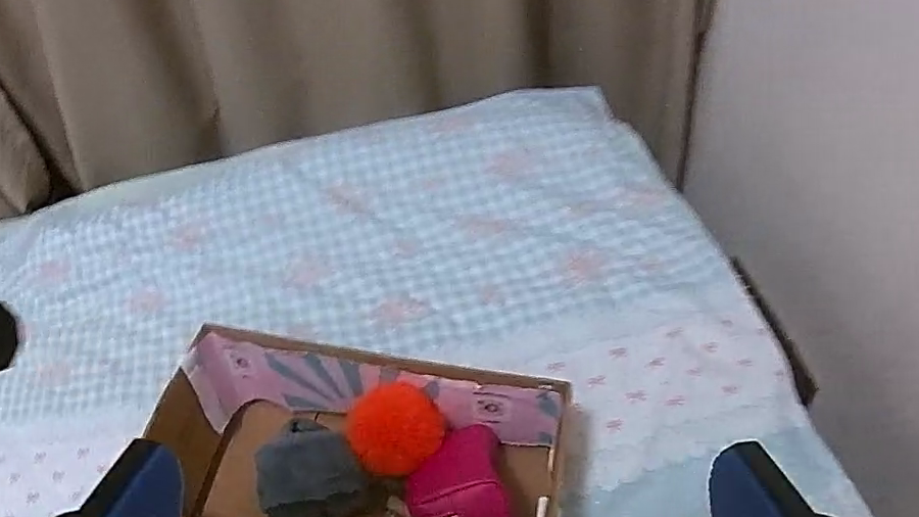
How broad is the fuzzy orange pom-pom ball? Tell me briefly.
Just about 7cm.
Let me know the depth of the grey cleaning cloth at (312, 482). Tell me briefly.
Roughly 44cm from the viewpoint.
